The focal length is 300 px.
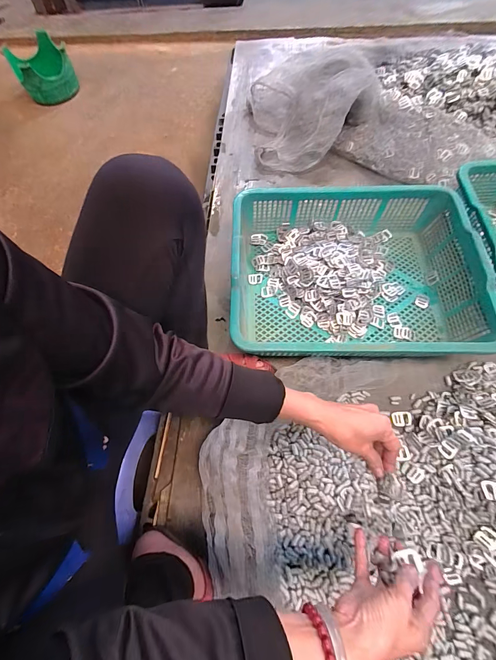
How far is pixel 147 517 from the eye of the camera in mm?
547

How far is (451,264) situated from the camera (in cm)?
66.7

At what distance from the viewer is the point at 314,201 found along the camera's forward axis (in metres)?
0.671

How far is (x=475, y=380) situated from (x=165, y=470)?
61.5 cm

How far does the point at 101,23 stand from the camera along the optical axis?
143.5 centimetres

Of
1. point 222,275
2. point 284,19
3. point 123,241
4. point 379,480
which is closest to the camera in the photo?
point 123,241

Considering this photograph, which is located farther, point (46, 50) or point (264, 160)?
point (46, 50)

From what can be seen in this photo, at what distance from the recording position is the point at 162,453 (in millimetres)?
578

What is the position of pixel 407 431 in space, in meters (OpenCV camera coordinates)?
(0.295, 0.187, 0.583)

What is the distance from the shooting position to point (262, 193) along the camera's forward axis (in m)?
0.644

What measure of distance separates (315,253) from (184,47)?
144.0cm

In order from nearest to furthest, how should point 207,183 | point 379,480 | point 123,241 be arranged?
1. point 123,241
2. point 379,480
3. point 207,183

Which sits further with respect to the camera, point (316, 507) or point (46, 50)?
point (46, 50)

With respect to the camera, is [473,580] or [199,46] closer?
[473,580]

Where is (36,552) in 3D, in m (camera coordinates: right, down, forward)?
(-0.169, 0.177, 0.242)

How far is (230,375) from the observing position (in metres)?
0.349

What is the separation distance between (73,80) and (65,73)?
3.4 cm

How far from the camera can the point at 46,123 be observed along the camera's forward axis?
3.887 feet

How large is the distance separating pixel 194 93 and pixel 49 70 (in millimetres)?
587

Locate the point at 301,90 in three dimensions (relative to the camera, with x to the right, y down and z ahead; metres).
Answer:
(0.156, -0.712, 0.864)

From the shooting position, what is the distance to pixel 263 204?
677 mm

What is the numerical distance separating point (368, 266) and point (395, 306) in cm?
10.9

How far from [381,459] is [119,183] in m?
0.439
